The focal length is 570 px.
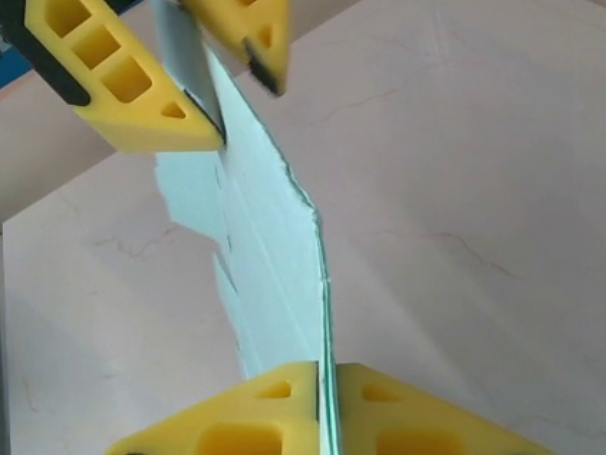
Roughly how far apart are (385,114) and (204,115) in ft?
1.475

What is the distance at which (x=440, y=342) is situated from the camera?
16.03 inches

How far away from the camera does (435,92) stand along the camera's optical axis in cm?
57.6

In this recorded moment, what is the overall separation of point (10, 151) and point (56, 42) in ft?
2.168

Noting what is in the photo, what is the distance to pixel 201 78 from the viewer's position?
0.168 metres

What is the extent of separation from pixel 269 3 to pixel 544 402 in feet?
1.015

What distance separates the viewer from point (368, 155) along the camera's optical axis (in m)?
0.556

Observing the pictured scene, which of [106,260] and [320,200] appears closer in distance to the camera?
[320,200]

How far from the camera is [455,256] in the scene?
0.446 meters

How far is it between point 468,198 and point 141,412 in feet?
1.058

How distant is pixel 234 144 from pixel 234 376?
0.333m

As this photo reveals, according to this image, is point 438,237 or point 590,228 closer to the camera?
point 590,228

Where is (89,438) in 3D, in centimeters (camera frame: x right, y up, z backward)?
(-17.3, -17.1, -47.3)

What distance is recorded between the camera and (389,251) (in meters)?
0.474

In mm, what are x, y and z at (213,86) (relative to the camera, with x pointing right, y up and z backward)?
(-26, 40, -161)

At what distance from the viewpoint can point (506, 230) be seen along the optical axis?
0.443 metres

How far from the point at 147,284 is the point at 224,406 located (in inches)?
19.82

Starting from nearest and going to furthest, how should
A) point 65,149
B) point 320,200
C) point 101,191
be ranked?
point 320,200 → point 101,191 → point 65,149

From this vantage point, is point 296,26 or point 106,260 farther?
point 296,26

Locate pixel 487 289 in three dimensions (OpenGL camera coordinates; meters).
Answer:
(0.137, -0.046, -0.418)

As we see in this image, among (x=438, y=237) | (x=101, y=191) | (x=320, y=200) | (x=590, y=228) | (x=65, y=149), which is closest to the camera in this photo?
(x=590, y=228)

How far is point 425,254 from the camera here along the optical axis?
18.02 inches

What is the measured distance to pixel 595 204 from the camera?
426 millimetres
